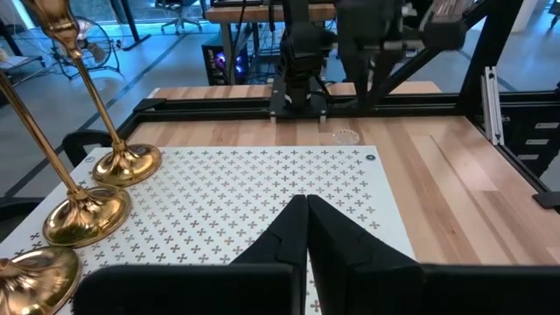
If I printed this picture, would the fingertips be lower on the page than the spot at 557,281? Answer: No.
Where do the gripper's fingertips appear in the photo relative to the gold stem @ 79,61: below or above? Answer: The gripper's fingertips appear below the gold stem @ 79,61 in the photo.
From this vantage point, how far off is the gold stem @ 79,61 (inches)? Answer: Estimated at 9.4 inches.
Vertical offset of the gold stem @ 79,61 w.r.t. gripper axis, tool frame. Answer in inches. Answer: It's 2.1 inches up.
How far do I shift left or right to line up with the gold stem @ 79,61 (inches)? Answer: Roughly 7.2 inches to the left for the gold stem @ 79,61.
